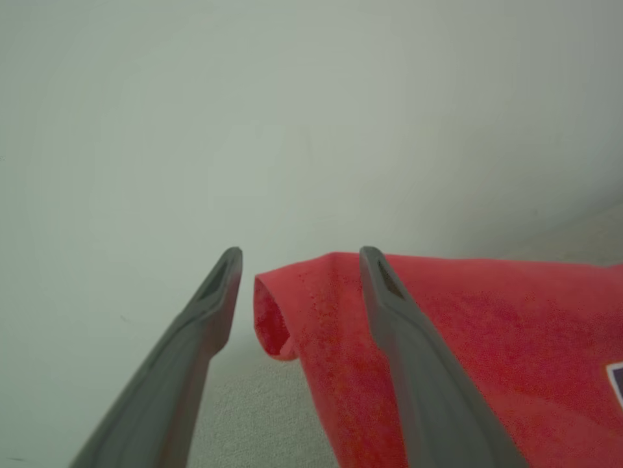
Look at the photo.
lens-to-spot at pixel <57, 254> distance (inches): 14.9
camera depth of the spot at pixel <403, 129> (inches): 14.2
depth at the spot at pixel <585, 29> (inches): 12.9
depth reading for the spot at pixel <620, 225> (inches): 10.8
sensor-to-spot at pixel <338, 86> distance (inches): 13.0
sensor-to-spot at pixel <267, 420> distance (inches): 9.5
